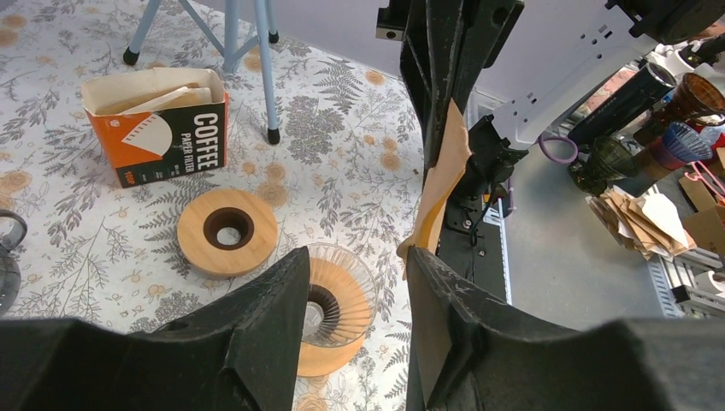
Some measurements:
Between the surface at (338,366) and the surface at (274,272), what's the distance?
A) 52.3 cm
B) 27.1 cm
B
Between the surface at (409,77) and the surface at (355,137), what's the distance?
A) 43.0 cm
B) 22.4 cm
C) 11.6 cm
D) 82.6 cm
A
Between the surface at (701,229) and the surface at (99,295), what's the distance?
A) 188.6 cm
B) 287.2 cm
B
what depth is the surface at (274,272) at
A) 7.3 cm
B) 10.9 cm
B
